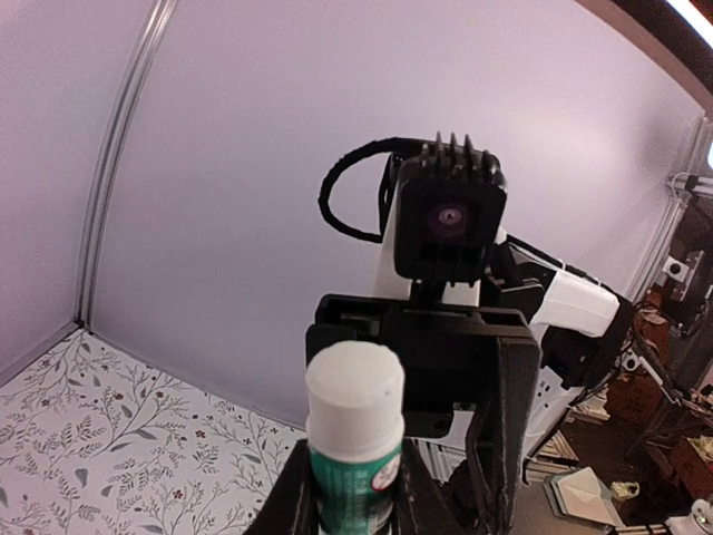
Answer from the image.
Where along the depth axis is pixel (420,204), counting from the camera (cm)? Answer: 12.0 cm
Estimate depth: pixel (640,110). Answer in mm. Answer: 544 mm
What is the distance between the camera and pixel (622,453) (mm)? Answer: 2537 mm
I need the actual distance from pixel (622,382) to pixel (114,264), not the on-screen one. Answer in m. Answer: 4.228 m
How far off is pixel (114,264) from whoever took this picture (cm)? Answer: 62.7 cm
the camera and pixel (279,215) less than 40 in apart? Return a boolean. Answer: true
